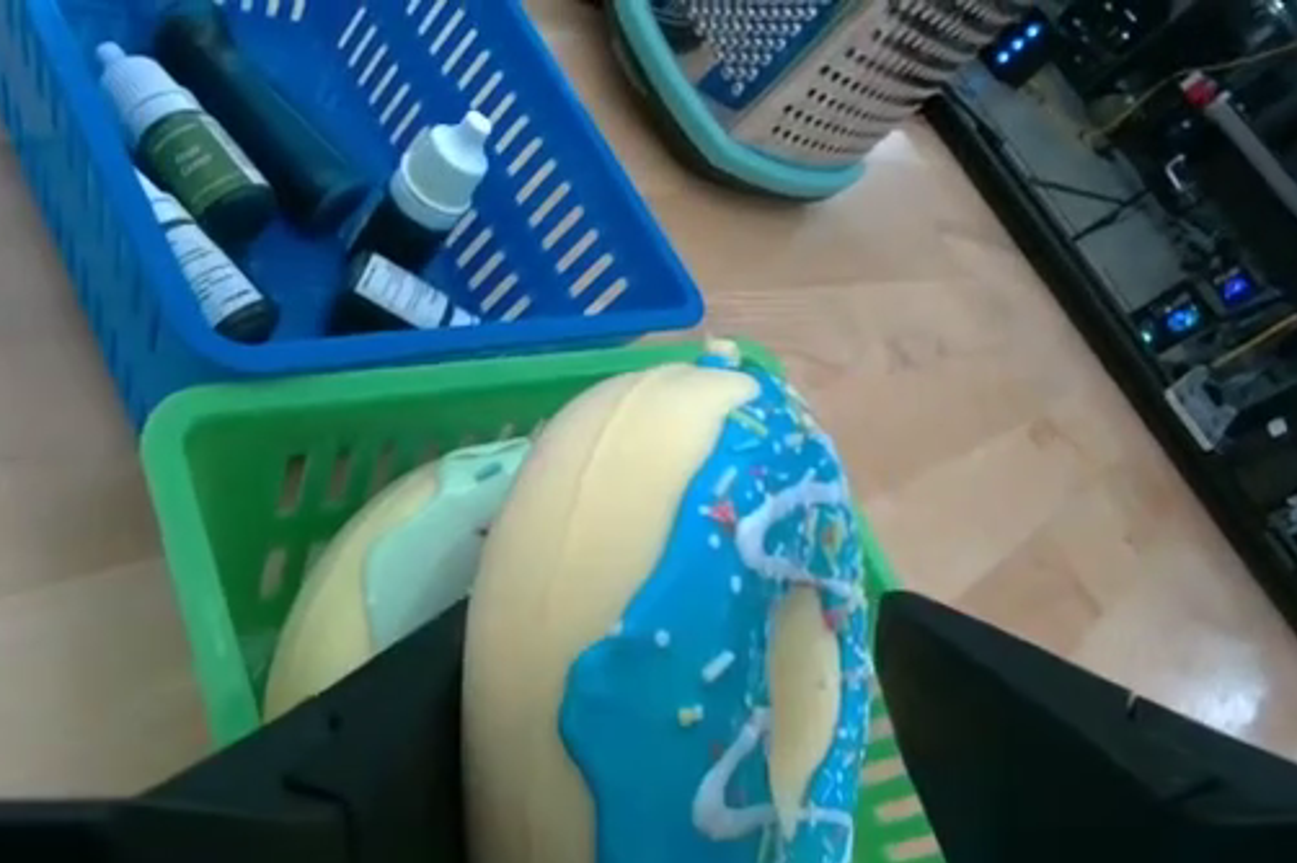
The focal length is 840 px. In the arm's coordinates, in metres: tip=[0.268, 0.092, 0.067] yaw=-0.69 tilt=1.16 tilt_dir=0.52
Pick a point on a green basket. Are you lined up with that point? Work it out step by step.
Green basket: pixel (275, 453)
Spot straight below the gripper: (688, 619)
Error right in the picture ≈ -0.049 m
Error up in the picture ≈ 0.020 m
Picture right, in the arm's axes = (cos(yaw), sin(yaw)) = (cos(-0.69), sin(-0.69)) = (0.771, -0.637)
Picture up, in the arm's axes = (-sin(yaw), cos(yaw)) = (0.637, 0.771)
Move = error right * picture right + error up * picture up = -0.049 * (0.771, -0.637) + 0.020 * (0.637, 0.771) = (-0.025, 0.047) m
Goal = tip + move = (0.268, 0.092) + (-0.025, 0.047) = (0.243, 0.139) m
Distance to move = sqrt((-0.025)^2 + 0.047^2) = 0.053 m
Lined up (within 0.02 m)? 0.053 >= 0.02, so no
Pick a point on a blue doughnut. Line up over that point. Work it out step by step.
Blue doughnut: pixel (665, 709)
Spot straight below the gripper: (688, 619)
Error right in the picture ≈ -0.019 m
Error up in the picture ≈ -0.024 m
Picture right, in the arm's axes = (cos(yaw), sin(yaw)) = (cos(-0.69), sin(-0.69)) = (0.771, -0.637)
Picture up, in the arm's axes = (-sin(yaw), cos(yaw)) = (0.637, 0.771)
Move = error right * picture right + error up * picture up = -0.019 * (0.771, -0.637) + (-0.024) * (0.637, 0.771) = (-0.030, -0.006) m
Goal = tip + move = (0.268, 0.092) + (-0.030, -0.006) = (0.238, 0.086) m
Distance to move = sqrt((-0.030)^2 + (-0.006)^2) = 0.031 m
Already lined up (within 0.02 m)? 0.031 >= 0.02, so no
